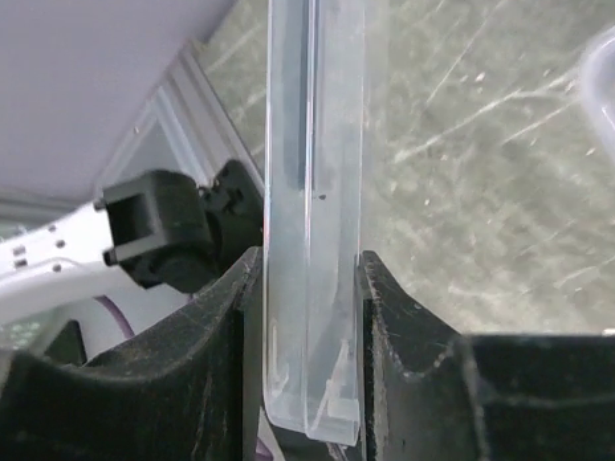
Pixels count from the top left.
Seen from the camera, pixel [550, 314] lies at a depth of 331 mm.
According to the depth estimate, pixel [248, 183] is 527 mm from the camera.
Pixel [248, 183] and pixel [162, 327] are 444 mm apart.
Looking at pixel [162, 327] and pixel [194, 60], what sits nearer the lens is pixel [162, 327].
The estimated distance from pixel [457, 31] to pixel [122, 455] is 410 mm.
